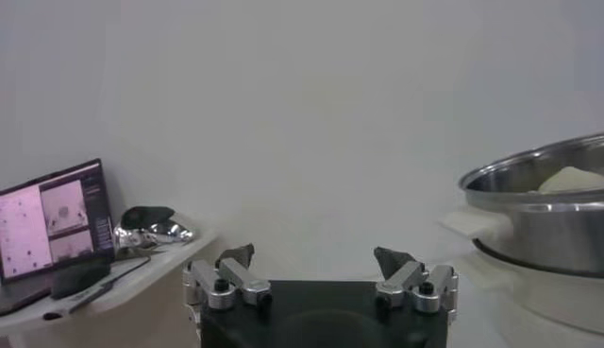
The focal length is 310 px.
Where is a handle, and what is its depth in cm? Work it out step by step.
Pixel: (475, 222)
Opposite edges: (445, 217), (512, 232)
Size in pixels = sqrt((512 - 445)^2 + (232 - 217)^2) = 69 px
Physical size ≈ 7.1 cm
Distance from the camera = focal length * physical size / size in pixels = 310 * 7.1 / 69 = 31.9 cm
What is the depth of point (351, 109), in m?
0.68
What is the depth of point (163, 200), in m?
0.75
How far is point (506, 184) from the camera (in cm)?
43.6
